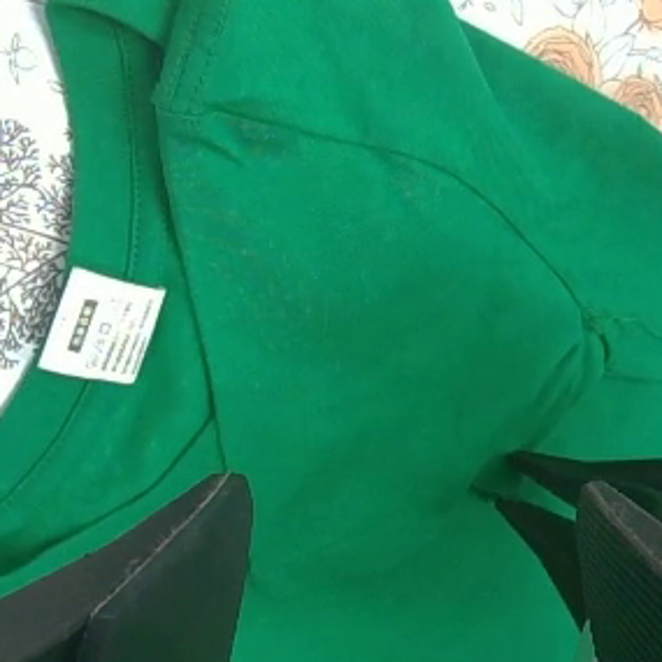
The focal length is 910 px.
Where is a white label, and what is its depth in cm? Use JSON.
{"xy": [103, 317], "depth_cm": 26.1}
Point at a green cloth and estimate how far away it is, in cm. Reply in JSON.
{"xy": [435, 263], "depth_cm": 30.4}
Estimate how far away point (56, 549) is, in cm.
27.2
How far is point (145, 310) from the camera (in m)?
0.267
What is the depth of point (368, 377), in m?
0.307
